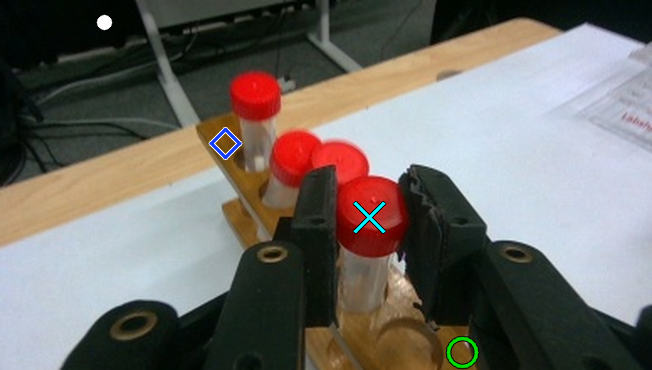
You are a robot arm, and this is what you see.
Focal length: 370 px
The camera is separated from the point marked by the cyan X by 8 centimeters.
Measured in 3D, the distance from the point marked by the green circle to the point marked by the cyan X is 7 centimeters.
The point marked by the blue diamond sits 20 centimeters from the camera.
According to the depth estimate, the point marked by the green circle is 12 centimeters from the camera.
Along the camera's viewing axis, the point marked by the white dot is 174 centimeters out.
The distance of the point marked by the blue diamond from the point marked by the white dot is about 197 centimeters.
